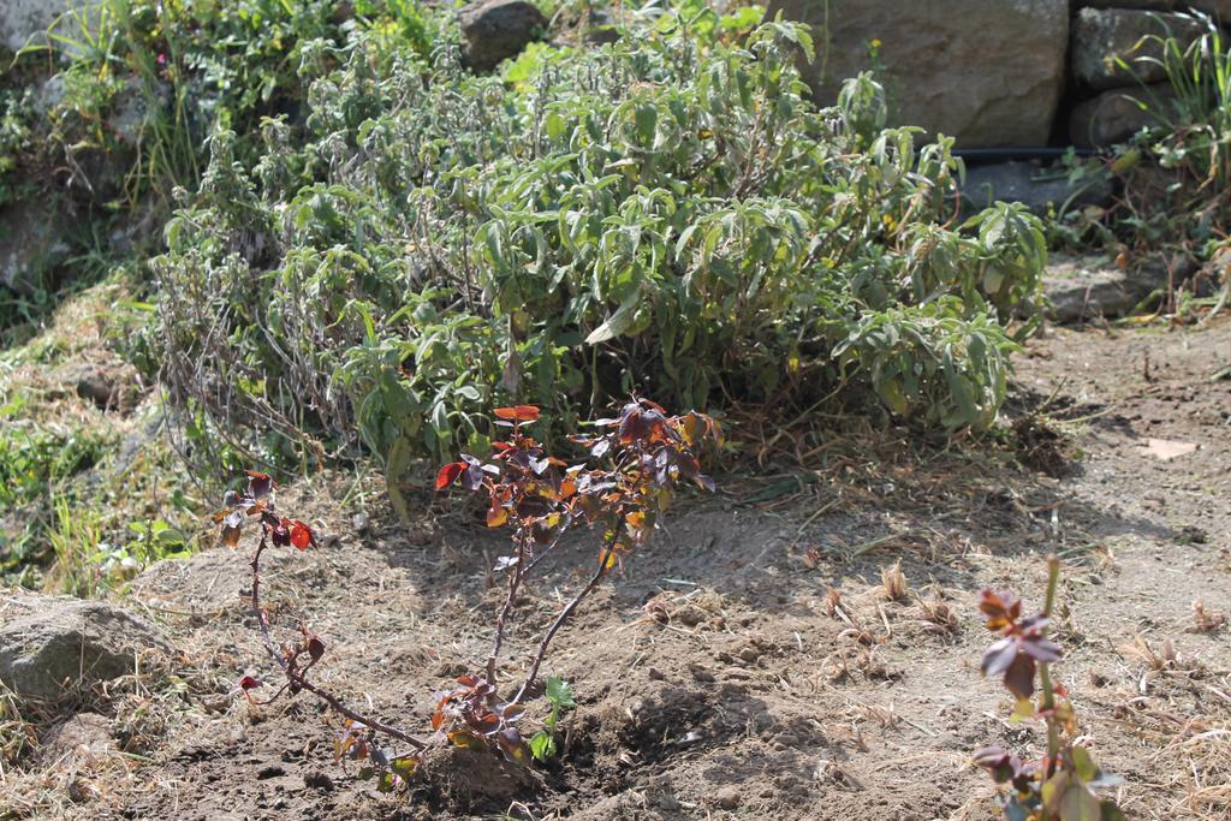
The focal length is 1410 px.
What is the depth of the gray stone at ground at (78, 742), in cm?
311.7
